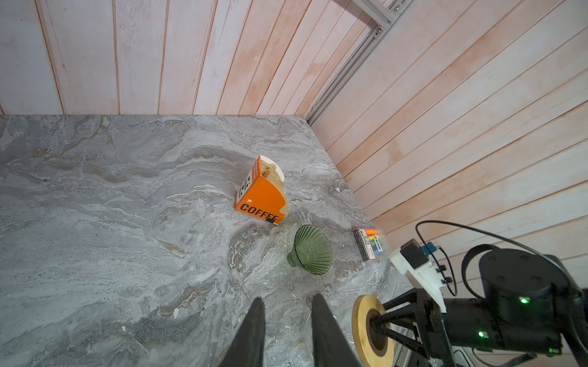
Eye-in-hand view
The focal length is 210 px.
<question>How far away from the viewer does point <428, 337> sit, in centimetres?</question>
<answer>Estimated at 28 cm.</answer>
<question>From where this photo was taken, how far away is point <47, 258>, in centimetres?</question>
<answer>27 cm from the camera.</answer>
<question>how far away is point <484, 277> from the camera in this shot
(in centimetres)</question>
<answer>I'd say 24 cm.</answer>
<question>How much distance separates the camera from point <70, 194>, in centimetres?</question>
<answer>Looks like 31 cm.</answer>
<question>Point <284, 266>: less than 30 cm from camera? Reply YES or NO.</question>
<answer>NO</answer>
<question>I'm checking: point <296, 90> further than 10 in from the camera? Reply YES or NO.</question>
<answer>YES</answer>
